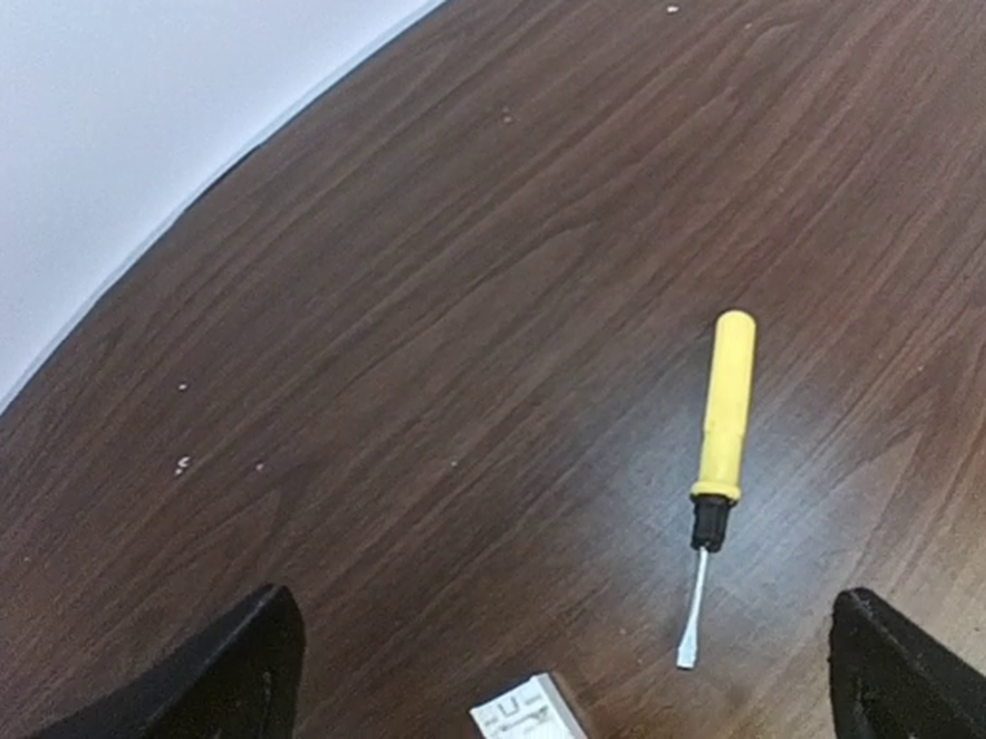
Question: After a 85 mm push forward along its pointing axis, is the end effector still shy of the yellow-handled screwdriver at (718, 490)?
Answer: Yes.

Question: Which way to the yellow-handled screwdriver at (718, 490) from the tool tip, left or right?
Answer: Right.

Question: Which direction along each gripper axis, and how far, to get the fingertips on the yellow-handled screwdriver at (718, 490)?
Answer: 59 mm to the right, 77 mm down and 121 mm forward.

